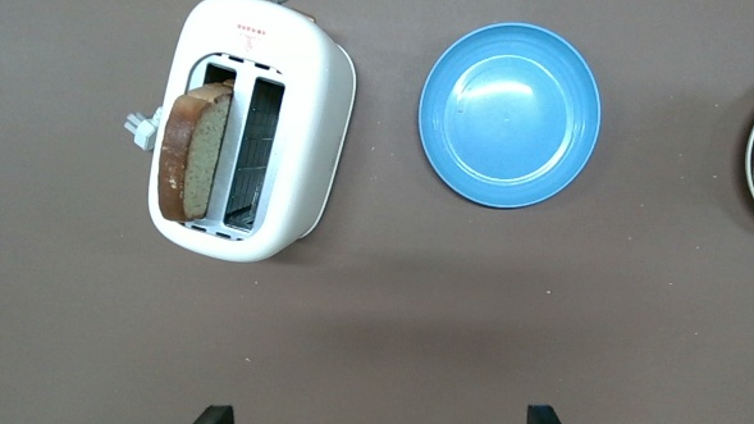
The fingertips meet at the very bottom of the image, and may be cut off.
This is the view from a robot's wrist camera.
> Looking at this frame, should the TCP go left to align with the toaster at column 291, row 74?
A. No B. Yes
B
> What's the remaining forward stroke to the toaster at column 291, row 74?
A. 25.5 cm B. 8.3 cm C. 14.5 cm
A
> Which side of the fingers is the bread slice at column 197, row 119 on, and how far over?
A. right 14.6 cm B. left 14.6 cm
B
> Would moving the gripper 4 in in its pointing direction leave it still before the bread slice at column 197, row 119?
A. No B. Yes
B
